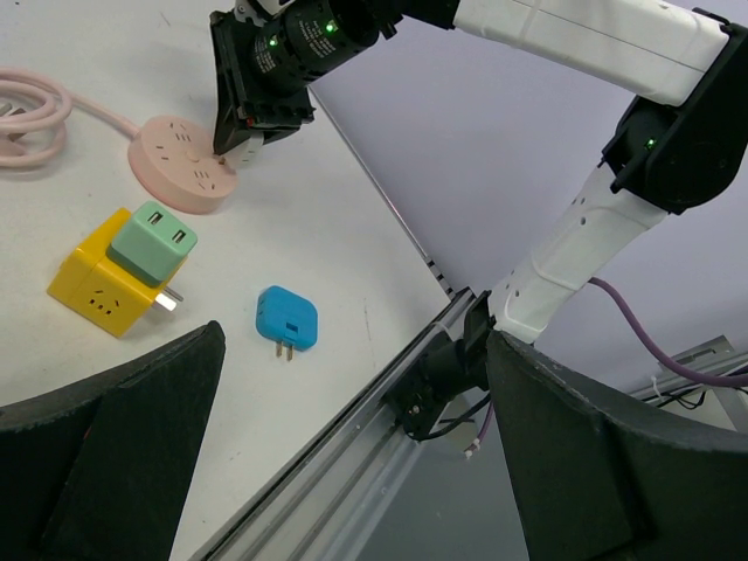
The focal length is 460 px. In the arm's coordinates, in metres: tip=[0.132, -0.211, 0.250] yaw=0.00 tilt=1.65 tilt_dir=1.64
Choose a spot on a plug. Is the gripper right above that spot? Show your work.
Plug: at (286, 316)
Spot straight below the gripper: (79, 514)
Gap right in the picture ~ 0.101 m
Gap up in the picture ~ 0.207 m
Picture right, in the arm's axes = (cos(yaw), sin(yaw)) = (cos(0.00), sin(0.00)) = (1.000, 0.000)
Picture up, in the arm's axes = (-sin(yaw), cos(yaw)) = (0.000, 1.000)
Move = gap right * picture right + gap up * picture up = 0.101 * (1.000, 0.000) + 0.207 * (0.000, 1.000) = (0.101, 0.207) m
New position = tip + move = (0.132, -0.211) + (0.101, 0.207) = (0.233, -0.004) m
Distance to move = sqrt(0.101**2 + 0.207**2) = 0.230 m
Lined up (within 0.02 m)? 0.230 >= 0.02, so no
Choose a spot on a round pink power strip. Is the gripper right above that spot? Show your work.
Round pink power strip: at (175, 164)
Spot straight below the gripper: (79, 514)
Gap right in the picture ~ -0.057 m, ignoring height (the point only appears right of the landing spot because of the viewpoint)
Gap up in the picture ~ 0.290 m
Picture right, in the arm's axes = (cos(yaw), sin(yaw)) = (cos(0.00), sin(0.00)) = (1.000, 0.000)
Picture up, in the arm's axes = (-sin(yaw), cos(yaw)) = (0.000, 1.000)
Move = gap right * picture right + gap up * picture up = -0.057 * (1.000, 0.000) + 0.290 * (0.000, 1.000) = (-0.057, 0.290) m
New position = tip + move = (0.132, -0.211) + (-0.057, 0.290) = (0.075, 0.079) m
Distance to move = sqrt((-0.057)**2 + 0.290**2) = 0.296 m
Lined up (within 0.02 m)? 0.296 >= 0.02, so no
